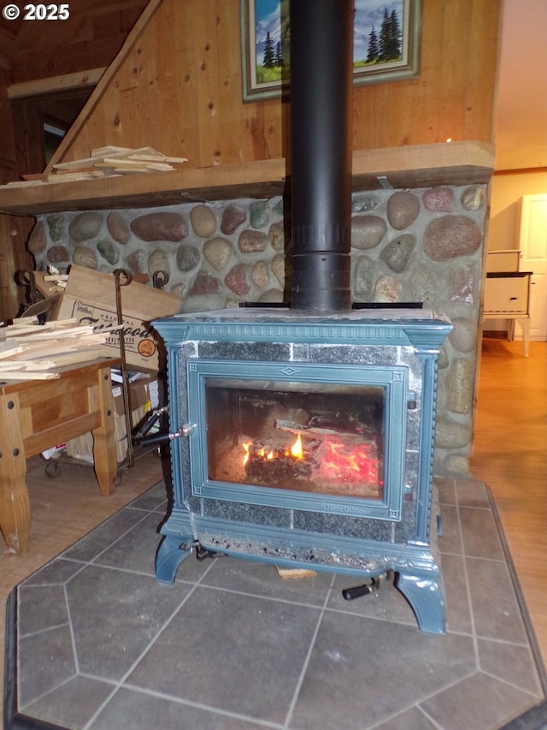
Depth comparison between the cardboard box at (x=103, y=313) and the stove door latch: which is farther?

The cardboard box.

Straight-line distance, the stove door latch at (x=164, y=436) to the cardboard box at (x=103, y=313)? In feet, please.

Approx. 2.6 feet.

